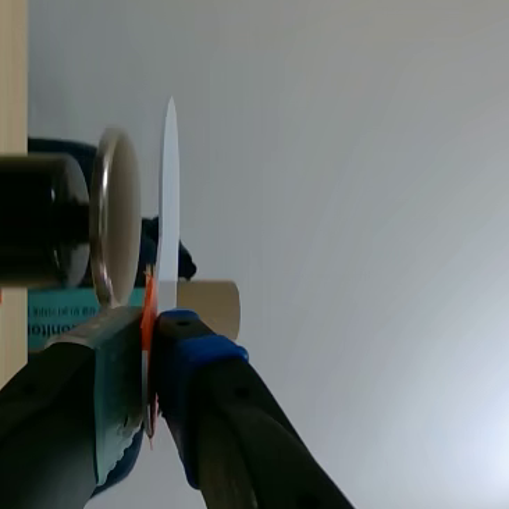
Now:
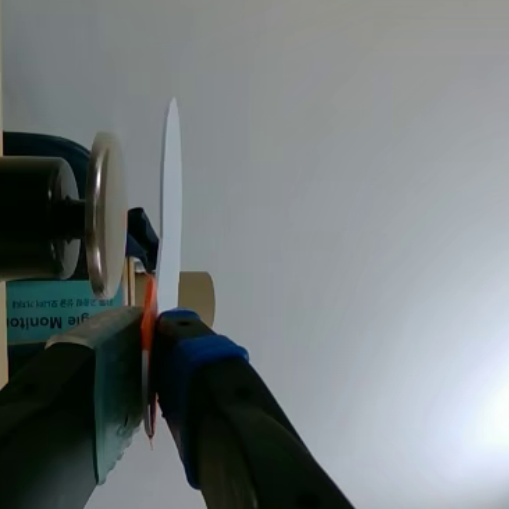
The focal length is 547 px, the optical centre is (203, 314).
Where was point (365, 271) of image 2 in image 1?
[395, 283]
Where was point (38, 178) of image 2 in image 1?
[40, 178]
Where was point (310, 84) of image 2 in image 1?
[341, 90]
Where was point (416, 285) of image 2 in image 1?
[448, 298]
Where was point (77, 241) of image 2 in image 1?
[85, 247]
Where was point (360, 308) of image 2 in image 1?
[390, 320]
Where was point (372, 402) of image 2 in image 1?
[400, 417]
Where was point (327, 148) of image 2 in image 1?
[358, 156]
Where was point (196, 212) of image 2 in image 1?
[223, 220]
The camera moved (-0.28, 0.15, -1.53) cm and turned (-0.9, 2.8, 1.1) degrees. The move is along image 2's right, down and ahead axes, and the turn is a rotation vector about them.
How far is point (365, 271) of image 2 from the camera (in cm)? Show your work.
Match in image 1: (395, 283)
Lens distortion: small
Without the rotation = (395, 283) rotated by (0.9, -2.8, -1.1) degrees = (365, 272)
Disparity in y = 272 - 271 = 1 px, too small to triangulate
Estimated depth ~ 114.3 cm
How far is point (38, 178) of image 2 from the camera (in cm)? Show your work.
Match in image 1: (40, 178)
Lens distortion: small
Without the rotation = (40, 178) rotated by (0.9, -2.8, -1.1) degrees = (7, 170)
Disparity in x = 7 - 38 = -31 px
Pixels from centre = 7 - 203 = -196 px
Depth = (focal length * move right - pixels from centre * move ahead) / disparity = (547 * (-0.28) - (-196) * (-1.53)) / (-31) = (-153.16 - 299.88) / (-31) = -453.04 / (-31) = 14.6 cm
